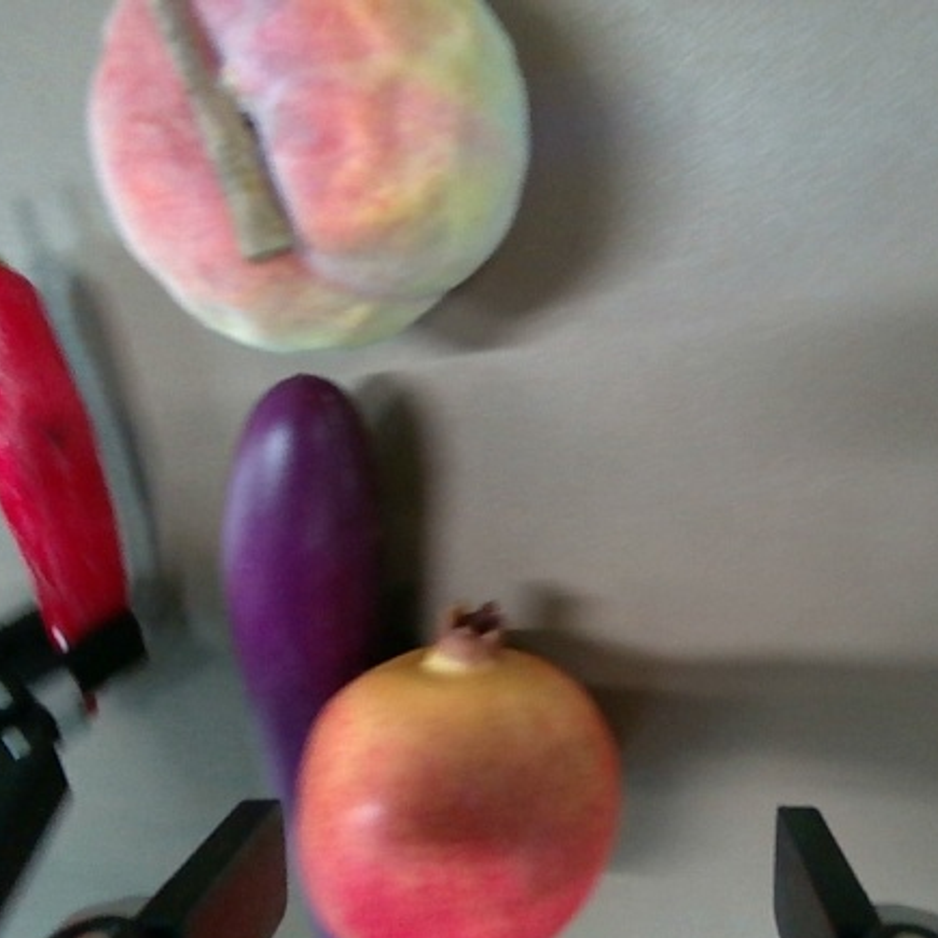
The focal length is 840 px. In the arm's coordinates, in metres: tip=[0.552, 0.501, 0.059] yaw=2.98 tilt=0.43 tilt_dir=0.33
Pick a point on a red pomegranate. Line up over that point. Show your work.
Red pomegranate: at (458, 811)
Going straight down, the gripper lands at: (575, 769)
Offset right in the picture ≈ -0.017 m
Offset up in the picture ≈ -0.001 m
Picture right, in the arm's axes = (cos(yaw), sin(yaw)) = (cos(2.98), sin(2.98)) = (-0.987, 0.161)
Picture up, in the arm's axes = (-sin(yaw), cos(yaw)) = (-0.161, -0.987)
Move = offset right × picture right + offset up × picture up = -0.017 × (-0.987, 0.161) + (-0.001) × (-0.161, -0.987) = (0.017, -0.002) m
Target = tip + move = (0.552, 0.501) + (0.017, -0.002) = (0.569, 0.499) m
Length of the move = √(0.017² + (-0.002)²) = 0.017 m
Already lined up (within 0.02 m)? 0.017 < 0.02, so yes
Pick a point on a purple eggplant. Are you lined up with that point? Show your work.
Purple eggplant: at (300, 566)
Going straight down, the gripper lands at: (575, 769)
Offset right in the picture ≈ -0.072 m
Offset up in the picture ≈ 0.037 m
Picture right, in the arm's axes = (cos(yaw), sin(yaw)) = (cos(2.98), sin(2.98)) = (-0.987, 0.161)
Picture up, in the arm's axes = (-sin(yaw), cos(yaw)) = (-0.161, -0.987)
Move = offset right × picture right + offset up × picture up = -0.072 × (-0.987, 0.161) + 0.037 × (-0.161, -0.987) = (0.065, -0.048) m
Target = tip + move = (0.552, 0.501) + (0.065, -0.048) = (0.617, 0.453) m
Length of the move = √(0.065² + (-0.048)²) = 0.081 m
Lined up (within 0.02 m)? 0.081 ≥ 0.02, so no
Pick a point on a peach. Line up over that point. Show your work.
Peach: at (305, 164)
Going straight down, the gripper lands at: (575, 769)
Offset right in the picture ≈ -0.034 m
Offset up in the picture ≈ 0.121 m
Picture right, in the arm's axes = (cos(yaw), sin(yaw)) = (cos(2.98), sin(2.98)) = (-0.987, 0.161)
Picture up, in the arm's axes = (-sin(yaw), cos(yaw)) = (-0.161, -0.987)
Move = offset right × picture right + offset up × picture up = -0.034 × (-0.987, 0.161) + 0.121 × (-0.161, -0.987) = (0.014, -0.125) m
Target = tip + move = (0.552, 0.501) + (0.014, -0.125) = (0.566, 0.376) m
Length of the move = √(0.014² + (-0.125)²) = 0.126 m
Already lined up (within 0.02 m)? 0.126 ≥ 0.02, so no
